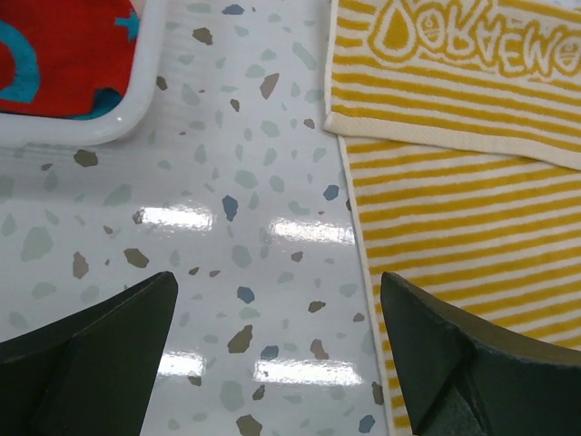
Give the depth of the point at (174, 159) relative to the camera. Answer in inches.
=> 11.7 in
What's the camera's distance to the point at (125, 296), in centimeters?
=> 11.0 cm
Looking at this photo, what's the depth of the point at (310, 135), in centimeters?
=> 31.8 cm
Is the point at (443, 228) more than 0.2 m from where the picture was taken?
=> yes
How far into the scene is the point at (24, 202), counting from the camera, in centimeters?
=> 27.6 cm
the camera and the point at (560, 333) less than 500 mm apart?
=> yes
